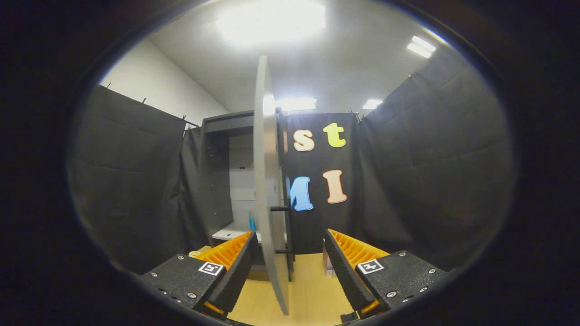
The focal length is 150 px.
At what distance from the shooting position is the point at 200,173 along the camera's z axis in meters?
0.570

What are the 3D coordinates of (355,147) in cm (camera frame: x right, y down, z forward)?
(56.3, -22.0, 125.3)

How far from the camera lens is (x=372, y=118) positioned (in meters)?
1.150

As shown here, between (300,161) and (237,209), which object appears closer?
(237,209)

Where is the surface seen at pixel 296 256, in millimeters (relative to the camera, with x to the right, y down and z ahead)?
(16, 678, 846)

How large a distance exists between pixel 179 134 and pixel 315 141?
127.8cm

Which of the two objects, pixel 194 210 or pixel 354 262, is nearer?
pixel 354 262

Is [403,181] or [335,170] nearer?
[403,181]

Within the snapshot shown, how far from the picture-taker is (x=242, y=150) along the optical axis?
87.4 centimetres

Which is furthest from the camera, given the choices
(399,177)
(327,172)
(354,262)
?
(327,172)

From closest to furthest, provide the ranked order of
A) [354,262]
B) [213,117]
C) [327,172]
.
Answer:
[354,262] → [213,117] → [327,172]

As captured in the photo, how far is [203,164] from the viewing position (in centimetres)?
59.9

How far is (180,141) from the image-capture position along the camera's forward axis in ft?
3.544

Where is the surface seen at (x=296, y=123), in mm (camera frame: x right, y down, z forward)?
(21, -467, 1283)

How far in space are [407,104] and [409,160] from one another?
0.473 meters

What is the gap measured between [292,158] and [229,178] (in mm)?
538

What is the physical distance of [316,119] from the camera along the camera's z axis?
1316 mm

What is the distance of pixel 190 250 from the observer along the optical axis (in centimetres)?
87.5

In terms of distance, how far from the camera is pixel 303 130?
49.90 inches

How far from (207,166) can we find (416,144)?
121.2 centimetres

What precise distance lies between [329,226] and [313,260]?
378mm

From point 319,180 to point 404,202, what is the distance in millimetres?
684

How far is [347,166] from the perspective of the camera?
1200 millimetres
